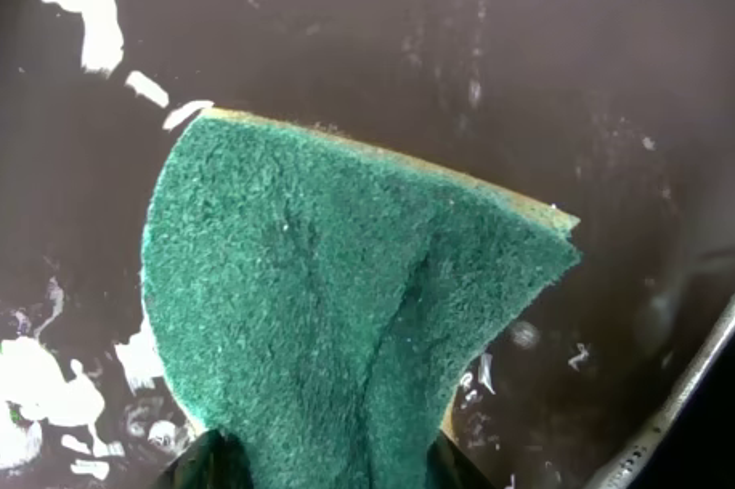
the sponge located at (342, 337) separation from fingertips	2.6 centimetres
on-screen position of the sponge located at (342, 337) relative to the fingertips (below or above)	above
